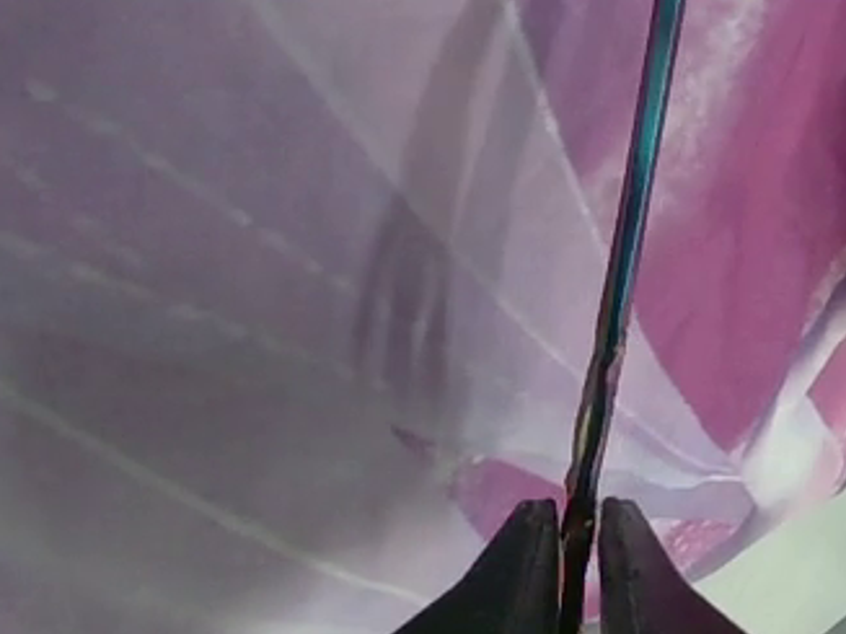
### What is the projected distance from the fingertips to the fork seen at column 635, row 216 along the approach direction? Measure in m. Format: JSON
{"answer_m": 0.018}

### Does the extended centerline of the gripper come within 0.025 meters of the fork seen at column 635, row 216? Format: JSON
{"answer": false}

